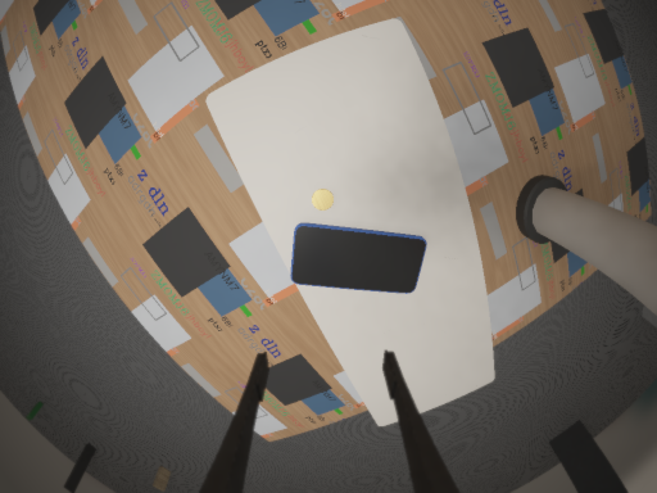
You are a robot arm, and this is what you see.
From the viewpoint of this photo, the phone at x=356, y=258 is 320 mm away.
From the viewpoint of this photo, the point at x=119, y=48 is 225 mm away.
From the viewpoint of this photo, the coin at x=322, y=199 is 301 mm away.
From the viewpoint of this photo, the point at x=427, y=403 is 430 mm away.
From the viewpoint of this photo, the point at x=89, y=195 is 287 mm away.
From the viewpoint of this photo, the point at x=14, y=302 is 1063 mm away.
